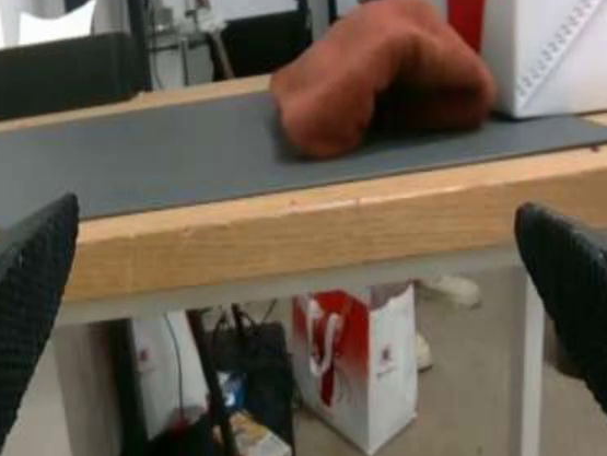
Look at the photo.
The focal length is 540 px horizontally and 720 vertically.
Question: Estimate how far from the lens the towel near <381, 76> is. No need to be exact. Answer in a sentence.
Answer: The towel near <381, 76> lies at roughly 316 mm from the camera.

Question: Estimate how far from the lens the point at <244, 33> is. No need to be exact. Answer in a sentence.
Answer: The point at <244, 33> lies at roughly 2751 mm from the camera.

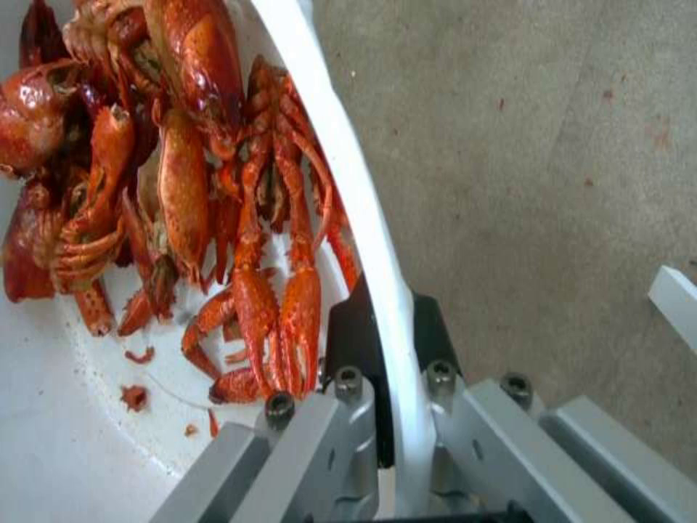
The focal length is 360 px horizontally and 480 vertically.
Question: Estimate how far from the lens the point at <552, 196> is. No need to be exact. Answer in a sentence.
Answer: The point at <552, 196> lies at roughly 662 mm from the camera.

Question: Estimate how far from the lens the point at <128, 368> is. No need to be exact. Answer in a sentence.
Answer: The point at <128, 368> lies at roughly 190 mm from the camera.

